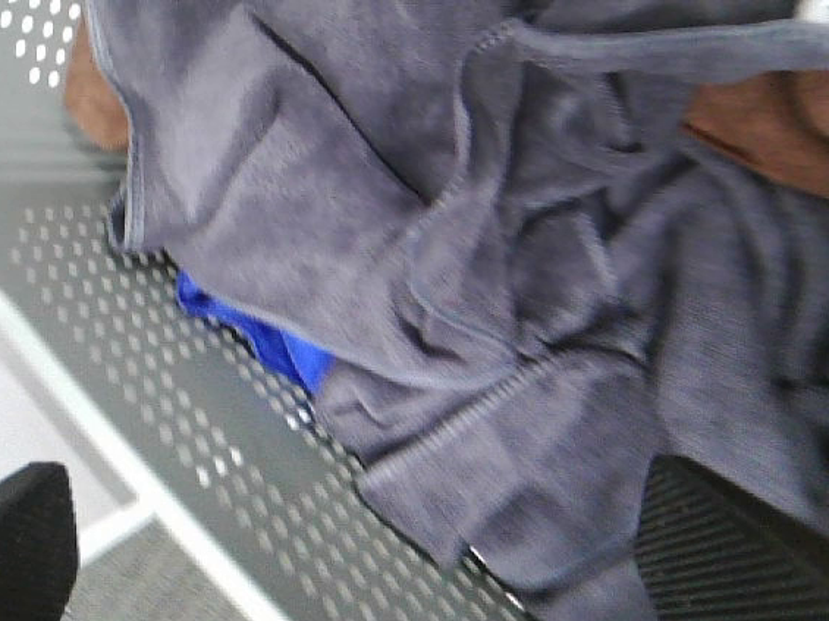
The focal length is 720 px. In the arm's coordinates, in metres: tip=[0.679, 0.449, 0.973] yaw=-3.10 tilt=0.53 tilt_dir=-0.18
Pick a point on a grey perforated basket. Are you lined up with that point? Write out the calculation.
Grey perforated basket: pixel (169, 426)
Spot straight below the gripper: (592, 301)
Gap right in the image ≈ -0.129 m
Gap up in the image ≈ -0.047 m
Image right, in the arm's axes = (cos(yaw), sin(yaw)) = (cos(-3.10), sin(-3.10)) = (-0.999, -0.042)
Image up, in the arm's axes = (-sin(yaw), cos(yaw)) = (0.042, -0.999)
Move = gap right * image right + gap up * image up = -0.129 * (-0.999, -0.042) + (-0.047) * (0.042, -0.999) = (0.127, 0.052) m
Goal = tip + move = (0.679, 0.449) + (0.127, 0.052) = (0.806, 0.501) m
Distance to move = sqrt(0.127^2 + 0.052^2) = 0.137 m
Lined up (within 0.02 m)? 0.137 >= 0.02, so no
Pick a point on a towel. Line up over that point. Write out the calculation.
Towel: pixel (506, 263)
Spot straight below the gripper: (592, 301)
Gap right in the image ≈ -0.035 m
Gap up in the image ≈ 0.010 m
Image right, in the arm's axes = (cos(yaw), sin(yaw)) = (cos(-3.10), sin(-3.10)) = (-0.999, -0.042)
Image up, in the arm's axes = (-sin(yaw), cos(yaw)) = (0.042, -0.999)
Move = gap right * image right + gap up * image up = -0.035 * (-0.999, -0.042) + 0.010 * (0.042, -0.999) = (0.035, -0.009) m
Goal = tip + move = (0.679, 0.449) + (0.035, -0.009) = (0.714, 0.440) m
Distance to move = sqrt(0.035^2 + (-0.009)^2) = 0.036 m
Lined up before moving (within 0.02 m)? 0.036 >= 0.02, so no
